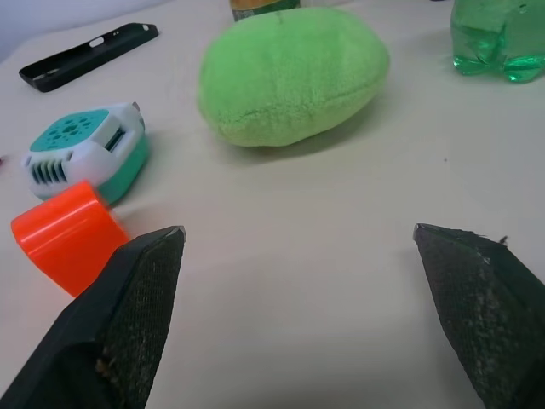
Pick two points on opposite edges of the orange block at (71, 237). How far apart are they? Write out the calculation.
Real span ≈ 3.7 cm
Endpoints: (35, 265), (108, 210)
Span in pixels = √((108 − 35)² + (265 − 210)²) = 91 px
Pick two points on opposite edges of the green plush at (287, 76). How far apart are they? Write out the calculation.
Real span ≈ 10.1 cm
Endpoints: (198, 97), (388, 54)
Span in pixels = √((388 − 198)² + (97 − 54)²) = 195 px
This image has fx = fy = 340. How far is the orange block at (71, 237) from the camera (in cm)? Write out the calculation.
Distance = focal length × real span ÷ span in pixels = 340 × 3.7 ÷ 91 = 13.8 cm
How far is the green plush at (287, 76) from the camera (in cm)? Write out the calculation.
Distance = focal length × real span ÷ span in pixels = 340 × 10.1 ÷ 195 = 17.6 cm
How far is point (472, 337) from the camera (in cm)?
7.2
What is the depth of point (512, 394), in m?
0.061
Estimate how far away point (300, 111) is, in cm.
16.7
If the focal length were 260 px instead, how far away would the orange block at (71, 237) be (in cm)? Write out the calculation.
Distance = focal length × real span ÷ span in pixels = 260 × 3.7 ÷ 91 = 10.6 cm
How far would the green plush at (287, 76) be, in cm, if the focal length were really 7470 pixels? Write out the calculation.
Distance = focal length × real span ÷ span in pixels = 7470 × 10.1 ÷ 195 = 386.9 cm
